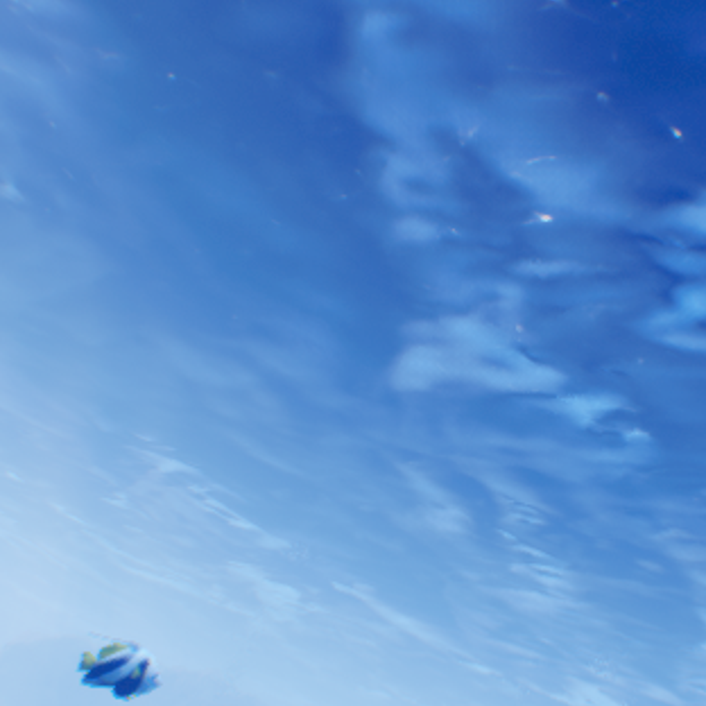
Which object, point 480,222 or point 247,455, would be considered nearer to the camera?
point 480,222

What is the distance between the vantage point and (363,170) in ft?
33.5

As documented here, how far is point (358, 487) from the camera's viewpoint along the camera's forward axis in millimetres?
18580

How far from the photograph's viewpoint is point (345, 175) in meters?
10.4

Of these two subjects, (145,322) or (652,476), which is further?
(145,322)

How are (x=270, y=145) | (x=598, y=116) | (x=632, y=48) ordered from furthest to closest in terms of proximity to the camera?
(x=270, y=145)
(x=598, y=116)
(x=632, y=48)

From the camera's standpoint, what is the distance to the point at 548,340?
11050 mm

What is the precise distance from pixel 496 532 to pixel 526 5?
12.7m

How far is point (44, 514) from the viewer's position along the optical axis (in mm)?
36150

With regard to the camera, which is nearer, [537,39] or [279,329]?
[537,39]

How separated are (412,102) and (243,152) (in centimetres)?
299

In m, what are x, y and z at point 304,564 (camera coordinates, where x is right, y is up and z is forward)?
(-1.66, -7.74, 26.05)

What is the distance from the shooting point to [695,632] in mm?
16965

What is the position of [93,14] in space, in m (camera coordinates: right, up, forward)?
(-3.08, 4.10, 10.39)

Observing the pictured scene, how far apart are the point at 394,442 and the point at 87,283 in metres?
6.98

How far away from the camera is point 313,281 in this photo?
12.6 m

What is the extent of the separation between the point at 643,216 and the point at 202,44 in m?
5.78

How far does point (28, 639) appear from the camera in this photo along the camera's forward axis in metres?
37.4

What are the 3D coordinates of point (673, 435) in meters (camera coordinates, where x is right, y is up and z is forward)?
(5.39, -1.39, 11.41)

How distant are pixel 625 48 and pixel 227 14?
466 centimetres

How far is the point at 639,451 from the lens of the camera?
39.9ft

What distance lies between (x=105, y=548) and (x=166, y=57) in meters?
31.6

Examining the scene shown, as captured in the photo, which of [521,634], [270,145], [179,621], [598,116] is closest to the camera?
[598,116]
